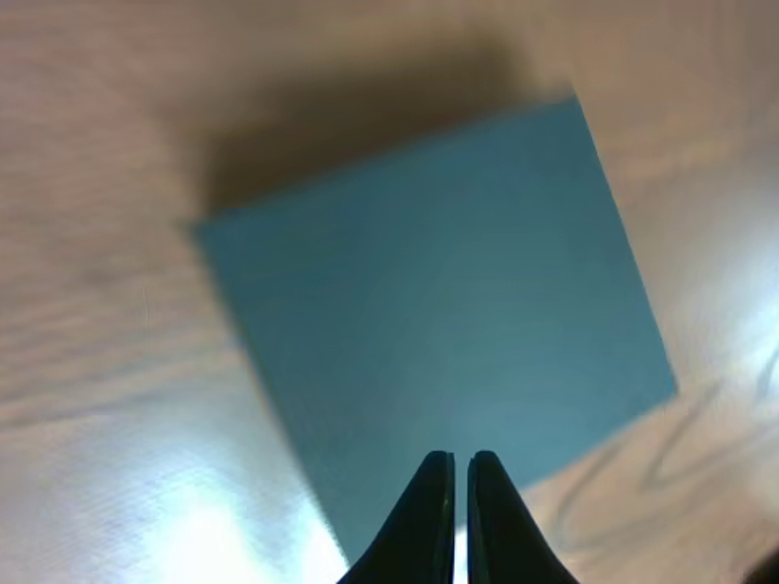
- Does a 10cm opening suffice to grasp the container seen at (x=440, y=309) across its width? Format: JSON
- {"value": false}
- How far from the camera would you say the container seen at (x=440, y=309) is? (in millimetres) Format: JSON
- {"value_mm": 257}
